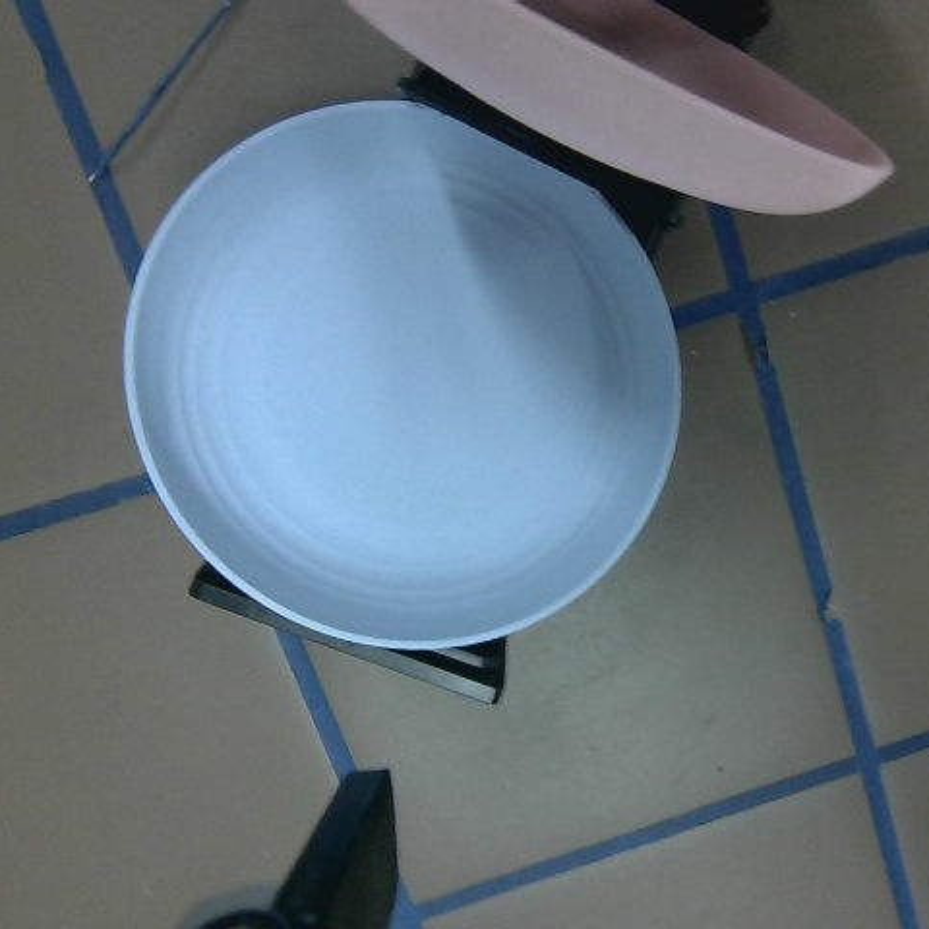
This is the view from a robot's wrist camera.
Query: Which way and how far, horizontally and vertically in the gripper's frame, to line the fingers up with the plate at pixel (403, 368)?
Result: left 8.5 cm, up 7.6 cm
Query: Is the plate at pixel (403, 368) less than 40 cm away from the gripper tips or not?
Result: yep
